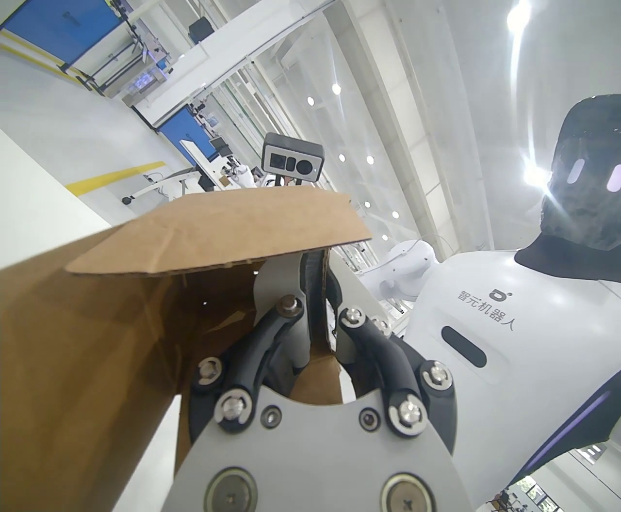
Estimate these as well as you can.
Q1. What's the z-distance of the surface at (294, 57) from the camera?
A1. about 16.4 ft

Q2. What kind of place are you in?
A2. You are in a large, bright indoor space with a high white ceiling, like a workshop or factory hall.

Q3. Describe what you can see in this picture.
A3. Your gripper is reaching to the edge of an open brown box, with a white humanoid robot with a dark face on the right and a bright industrial hall behind, all seen at a tilt.

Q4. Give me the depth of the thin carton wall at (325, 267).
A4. about 0.4 ft

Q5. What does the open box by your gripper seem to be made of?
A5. It seems to be made of brown cardboard.

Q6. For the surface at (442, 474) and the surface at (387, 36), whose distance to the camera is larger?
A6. the surface at (387, 36)

